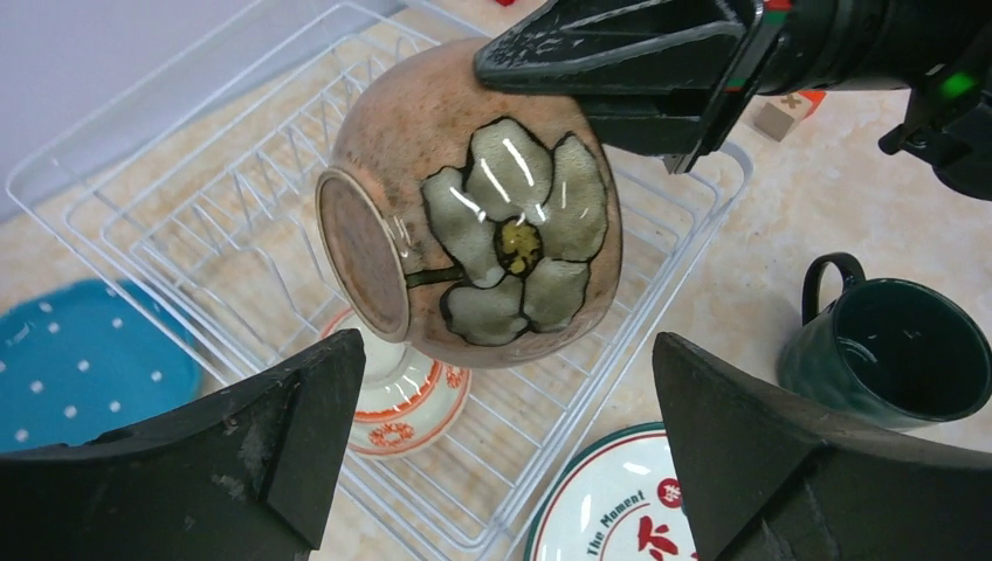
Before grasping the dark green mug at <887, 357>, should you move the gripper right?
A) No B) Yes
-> B) Yes
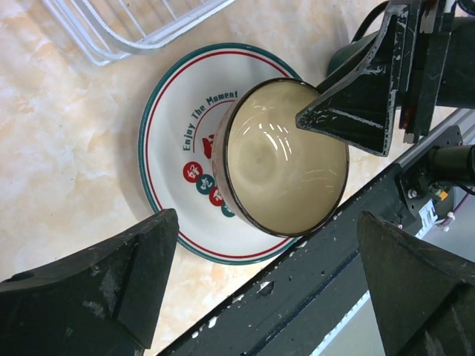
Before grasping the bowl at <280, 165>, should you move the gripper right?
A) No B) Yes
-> B) Yes
